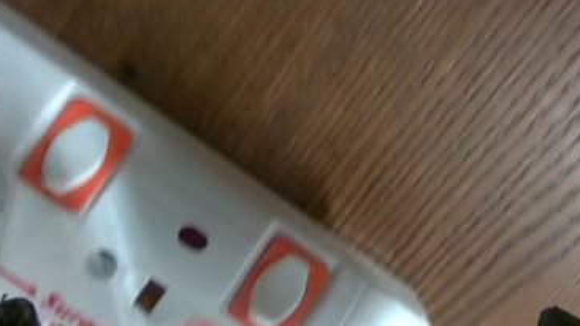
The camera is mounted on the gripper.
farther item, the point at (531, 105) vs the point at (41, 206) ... point at (531, 105)
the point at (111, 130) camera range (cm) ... 11.1
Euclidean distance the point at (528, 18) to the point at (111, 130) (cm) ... 10.3
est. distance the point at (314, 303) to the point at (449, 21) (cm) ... 7.6
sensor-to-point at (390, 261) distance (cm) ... 14.1
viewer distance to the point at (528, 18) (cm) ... 12.6
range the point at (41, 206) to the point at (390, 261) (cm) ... 8.8
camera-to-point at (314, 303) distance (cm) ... 11.9
